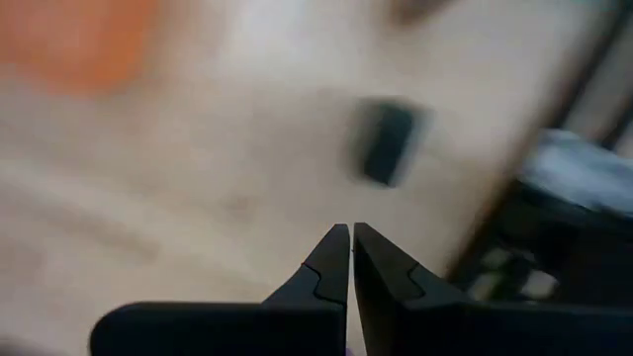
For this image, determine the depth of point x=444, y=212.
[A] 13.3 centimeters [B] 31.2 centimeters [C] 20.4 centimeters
[B]
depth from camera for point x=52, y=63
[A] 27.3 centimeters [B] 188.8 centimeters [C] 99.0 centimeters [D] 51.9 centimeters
[A]
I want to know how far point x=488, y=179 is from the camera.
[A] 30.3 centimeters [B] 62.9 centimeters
[A]
